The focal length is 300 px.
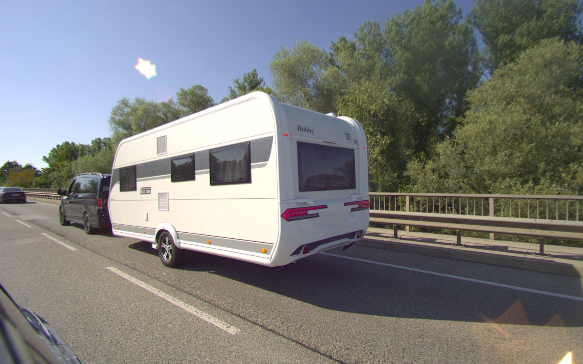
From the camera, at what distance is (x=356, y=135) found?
13.6ft

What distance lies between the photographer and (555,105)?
29.5 feet

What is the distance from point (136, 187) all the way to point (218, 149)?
3.02 m

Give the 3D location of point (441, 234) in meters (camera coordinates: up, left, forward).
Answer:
(-1.22, -3.61, 7.08)

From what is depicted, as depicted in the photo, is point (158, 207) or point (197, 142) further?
point (158, 207)

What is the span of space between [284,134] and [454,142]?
292 inches

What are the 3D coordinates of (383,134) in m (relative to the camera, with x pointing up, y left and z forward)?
(0.71, -1.51, 4.77)

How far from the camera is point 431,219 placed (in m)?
6.32

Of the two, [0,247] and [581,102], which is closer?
[0,247]

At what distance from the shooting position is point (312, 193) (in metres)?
3.30

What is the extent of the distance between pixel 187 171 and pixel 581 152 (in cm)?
931

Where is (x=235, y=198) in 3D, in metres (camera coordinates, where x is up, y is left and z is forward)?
(-0.23, 0.70, 4.13)

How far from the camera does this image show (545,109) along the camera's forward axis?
9.72 m

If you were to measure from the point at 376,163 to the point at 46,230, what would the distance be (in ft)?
35.4

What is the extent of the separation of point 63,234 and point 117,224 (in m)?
2.01

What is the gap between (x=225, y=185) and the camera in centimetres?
425

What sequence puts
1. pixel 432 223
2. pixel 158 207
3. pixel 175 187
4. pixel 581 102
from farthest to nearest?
pixel 581 102 → pixel 432 223 → pixel 158 207 → pixel 175 187

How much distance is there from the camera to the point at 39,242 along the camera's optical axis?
25.5 ft

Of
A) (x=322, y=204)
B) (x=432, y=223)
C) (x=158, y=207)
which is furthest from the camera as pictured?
(x=432, y=223)

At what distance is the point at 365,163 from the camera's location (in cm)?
433

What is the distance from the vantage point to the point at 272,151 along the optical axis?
364cm

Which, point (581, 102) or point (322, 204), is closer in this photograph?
point (322, 204)

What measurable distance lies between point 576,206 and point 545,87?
350cm
